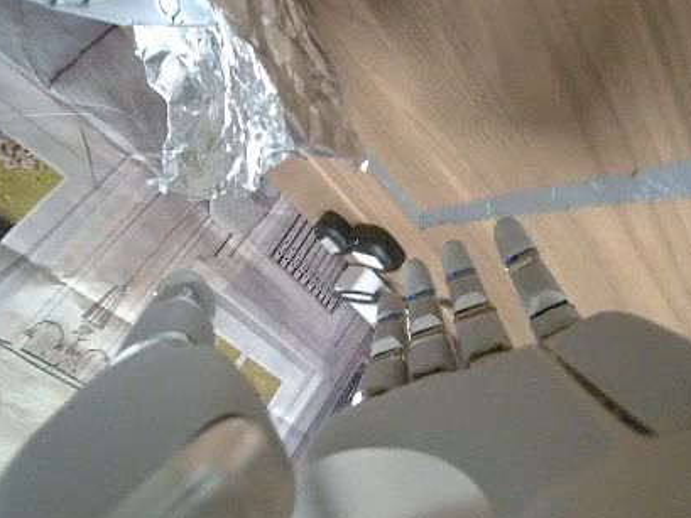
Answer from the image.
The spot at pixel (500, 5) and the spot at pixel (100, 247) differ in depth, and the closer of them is the spot at pixel (500, 5).
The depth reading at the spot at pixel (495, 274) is 12.9in.
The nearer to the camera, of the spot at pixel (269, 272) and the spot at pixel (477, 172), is the spot at pixel (477, 172).
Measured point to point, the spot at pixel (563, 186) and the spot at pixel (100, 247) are 18.4in apart.
